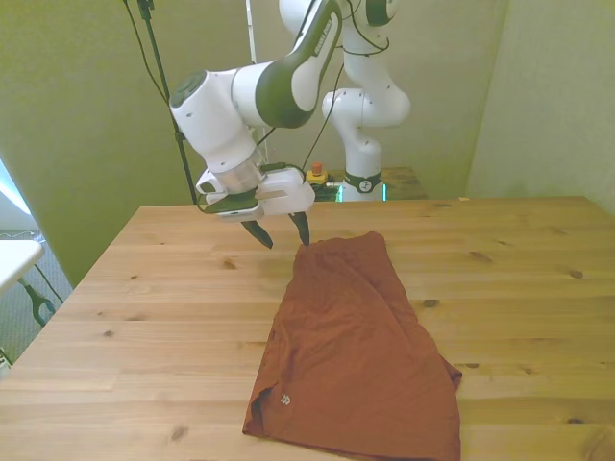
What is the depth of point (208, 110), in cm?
53.6
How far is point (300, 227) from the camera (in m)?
0.70
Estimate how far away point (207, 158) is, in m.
0.59
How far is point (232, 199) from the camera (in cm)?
68.6
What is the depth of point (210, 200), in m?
0.69
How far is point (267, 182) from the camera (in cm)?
62.5
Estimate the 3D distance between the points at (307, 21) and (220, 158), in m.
0.26
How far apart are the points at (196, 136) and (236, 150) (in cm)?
6.3
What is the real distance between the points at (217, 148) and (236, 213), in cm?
16.8
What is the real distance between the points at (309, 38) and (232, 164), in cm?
22.3
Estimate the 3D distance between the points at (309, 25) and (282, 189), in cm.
25.8
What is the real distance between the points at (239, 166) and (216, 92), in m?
0.11
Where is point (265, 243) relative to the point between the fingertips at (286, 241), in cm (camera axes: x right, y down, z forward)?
-4.3, 0.4, 0.7
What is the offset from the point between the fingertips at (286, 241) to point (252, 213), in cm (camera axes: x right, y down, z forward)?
-6.0, -5.3, -6.6
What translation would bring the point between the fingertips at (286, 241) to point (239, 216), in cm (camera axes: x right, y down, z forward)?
-8.8, -4.9, -3.8
